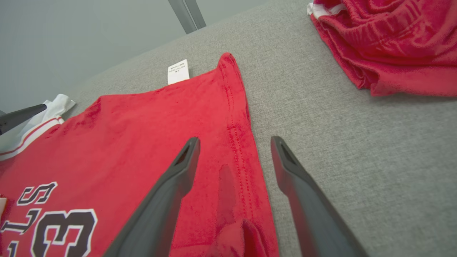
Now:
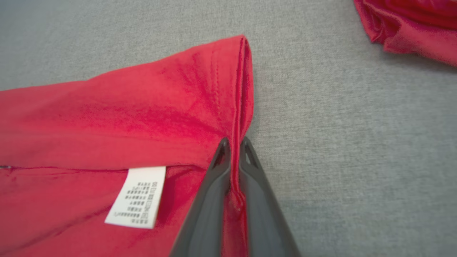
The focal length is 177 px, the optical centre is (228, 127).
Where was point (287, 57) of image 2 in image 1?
[287, 115]
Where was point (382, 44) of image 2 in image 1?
[368, 89]
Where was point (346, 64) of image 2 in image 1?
[341, 112]
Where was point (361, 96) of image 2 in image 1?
[363, 140]
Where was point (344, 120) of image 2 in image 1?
[353, 165]
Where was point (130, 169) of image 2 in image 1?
hidden
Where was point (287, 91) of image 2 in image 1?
[294, 146]
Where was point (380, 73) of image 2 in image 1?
[374, 115]
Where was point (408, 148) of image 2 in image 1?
[423, 183]
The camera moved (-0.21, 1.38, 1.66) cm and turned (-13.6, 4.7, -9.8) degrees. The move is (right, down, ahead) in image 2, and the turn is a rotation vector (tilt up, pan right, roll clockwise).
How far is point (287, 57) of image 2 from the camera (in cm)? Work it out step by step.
Match in image 1: (287, 115)
Lens distortion: small
Without the rotation = (287, 115) rotated by (13.6, -4.7, 9.8) degrees = (278, 82)
Parallax in y = 82 − 57 = 25 px
Pixels from centre = 82 − 127 = -45 px
Depth = (focal length × move down − pixels from centre × move ahead) / parallax = (177 × 1.38 − (-45) × 1.66) / 25 = (244.26 − (-74.7)) / 25 = 318.96 / 25 = 12.8 cm
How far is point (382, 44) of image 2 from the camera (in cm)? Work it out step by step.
Match in image 1: (368, 89)
Lens distortion: too large to triangulate
Depth ≈ 11.8 cm
